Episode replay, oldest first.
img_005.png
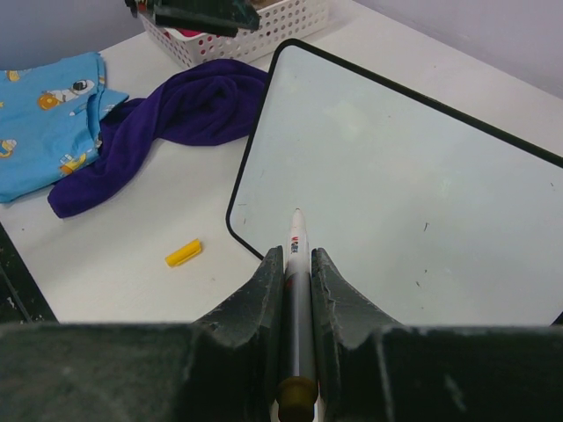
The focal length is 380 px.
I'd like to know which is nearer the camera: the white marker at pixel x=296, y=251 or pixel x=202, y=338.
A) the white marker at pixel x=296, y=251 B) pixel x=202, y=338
B)
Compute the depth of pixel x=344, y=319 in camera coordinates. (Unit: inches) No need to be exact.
3 inches
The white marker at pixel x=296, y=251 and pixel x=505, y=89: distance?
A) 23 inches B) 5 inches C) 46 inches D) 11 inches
A)
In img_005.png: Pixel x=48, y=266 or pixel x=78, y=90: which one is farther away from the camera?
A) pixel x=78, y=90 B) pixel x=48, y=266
A)
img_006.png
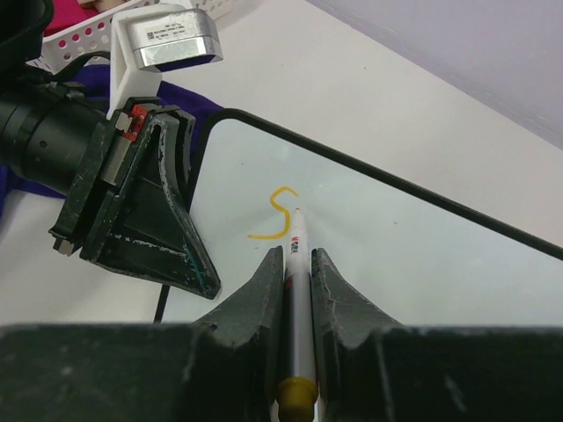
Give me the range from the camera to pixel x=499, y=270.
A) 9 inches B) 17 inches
A)
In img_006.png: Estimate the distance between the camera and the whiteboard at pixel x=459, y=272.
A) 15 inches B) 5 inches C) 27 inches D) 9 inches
D)
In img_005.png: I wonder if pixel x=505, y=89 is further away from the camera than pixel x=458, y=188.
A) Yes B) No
A)
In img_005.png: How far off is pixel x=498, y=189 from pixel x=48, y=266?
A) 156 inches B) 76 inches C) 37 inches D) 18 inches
D)
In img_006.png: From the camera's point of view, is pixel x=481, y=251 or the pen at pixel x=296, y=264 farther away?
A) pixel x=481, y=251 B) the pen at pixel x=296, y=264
A)
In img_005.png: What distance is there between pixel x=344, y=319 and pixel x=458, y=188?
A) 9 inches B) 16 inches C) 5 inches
A)
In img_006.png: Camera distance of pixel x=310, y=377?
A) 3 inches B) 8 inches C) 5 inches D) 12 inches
A)
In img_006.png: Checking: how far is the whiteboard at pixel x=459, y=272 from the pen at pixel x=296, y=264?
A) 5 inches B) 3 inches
A)
